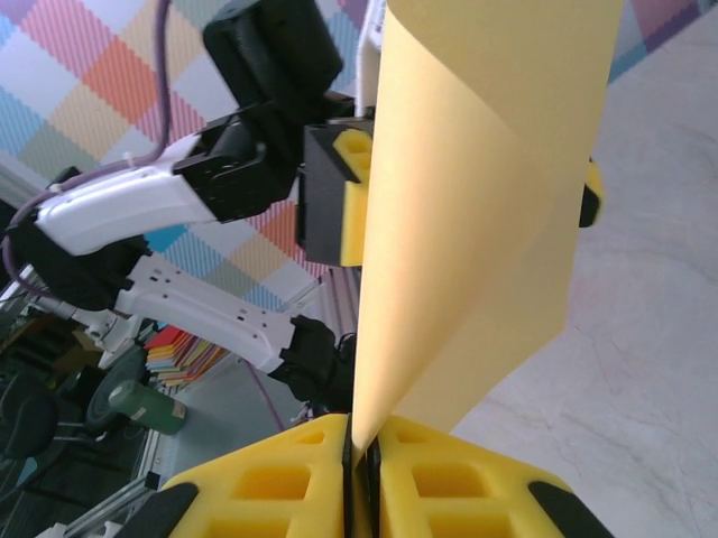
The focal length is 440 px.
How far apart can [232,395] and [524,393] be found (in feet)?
1.858

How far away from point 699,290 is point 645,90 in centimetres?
35.2

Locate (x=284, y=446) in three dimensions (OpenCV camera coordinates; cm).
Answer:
(-1.2, 3.0, 7.4)

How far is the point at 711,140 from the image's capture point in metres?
0.501

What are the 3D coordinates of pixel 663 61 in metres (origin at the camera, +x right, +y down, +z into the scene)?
(0.446, -0.302, 0.628)

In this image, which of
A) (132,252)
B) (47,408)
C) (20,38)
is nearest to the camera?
(132,252)

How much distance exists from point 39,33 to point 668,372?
0.834 m

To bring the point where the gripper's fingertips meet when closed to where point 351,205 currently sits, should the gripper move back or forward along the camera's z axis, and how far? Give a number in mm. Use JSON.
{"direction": "forward", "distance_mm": 72}

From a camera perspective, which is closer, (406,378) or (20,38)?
(406,378)

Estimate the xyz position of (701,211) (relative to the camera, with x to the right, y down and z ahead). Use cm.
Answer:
(36.5, -6.2, 45.8)

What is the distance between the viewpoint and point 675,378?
0.384 metres

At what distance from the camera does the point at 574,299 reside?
0.494m

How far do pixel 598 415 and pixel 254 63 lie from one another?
41.2 centimetres

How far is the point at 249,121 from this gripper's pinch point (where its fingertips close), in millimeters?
246

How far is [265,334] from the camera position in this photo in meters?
0.518

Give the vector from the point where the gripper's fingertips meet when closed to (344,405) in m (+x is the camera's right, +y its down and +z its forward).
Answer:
(-0.013, 0.143, 0.491)

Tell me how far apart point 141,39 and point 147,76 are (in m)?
0.048

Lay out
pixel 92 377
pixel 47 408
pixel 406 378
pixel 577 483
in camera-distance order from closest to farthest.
1. pixel 406 378
2. pixel 577 483
3. pixel 47 408
4. pixel 92 377

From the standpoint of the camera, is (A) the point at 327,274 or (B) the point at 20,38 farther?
(A) the point at 327,274

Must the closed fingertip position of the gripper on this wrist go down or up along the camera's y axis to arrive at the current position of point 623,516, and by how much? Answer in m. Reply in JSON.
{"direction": "down", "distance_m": 0.162}

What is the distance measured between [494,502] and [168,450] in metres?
0.957

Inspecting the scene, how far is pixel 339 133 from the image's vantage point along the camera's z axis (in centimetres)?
17.9

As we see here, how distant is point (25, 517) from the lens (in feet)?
8.596

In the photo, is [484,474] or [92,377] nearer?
[484,474]

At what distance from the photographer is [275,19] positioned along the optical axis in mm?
237

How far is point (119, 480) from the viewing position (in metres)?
2.859

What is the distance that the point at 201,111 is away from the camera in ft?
2.118
